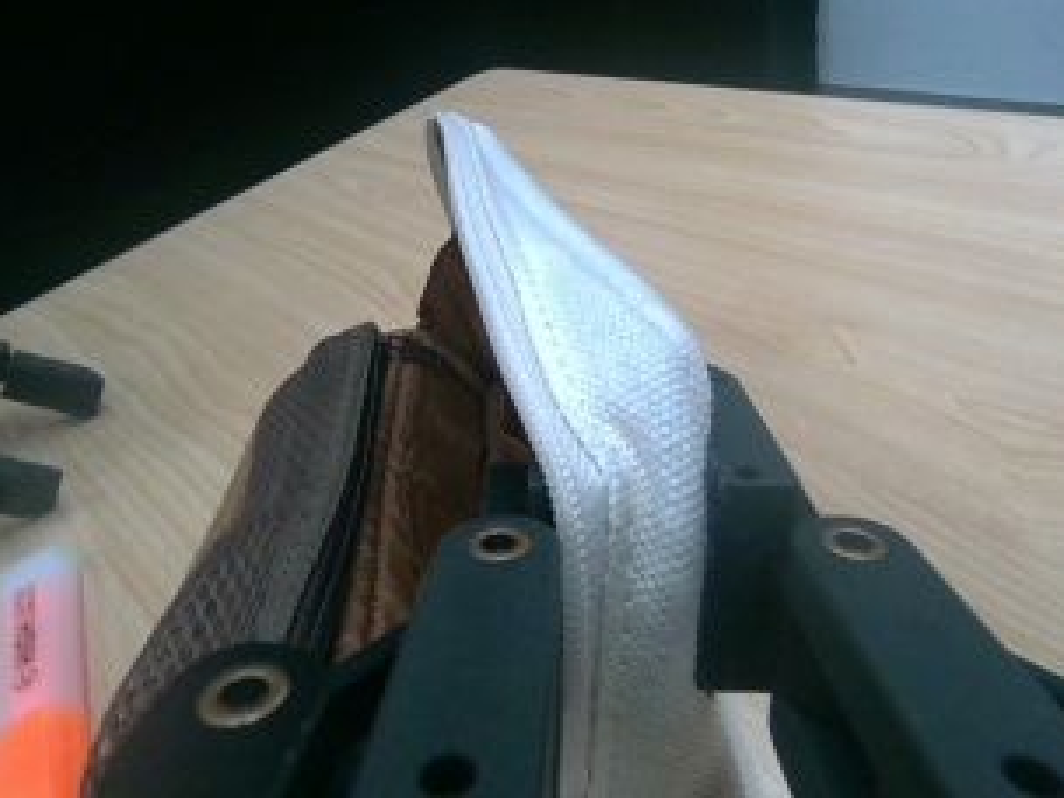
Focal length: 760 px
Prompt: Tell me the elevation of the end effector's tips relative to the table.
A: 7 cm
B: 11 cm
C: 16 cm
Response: B

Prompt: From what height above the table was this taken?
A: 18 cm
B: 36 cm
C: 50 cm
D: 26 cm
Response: A

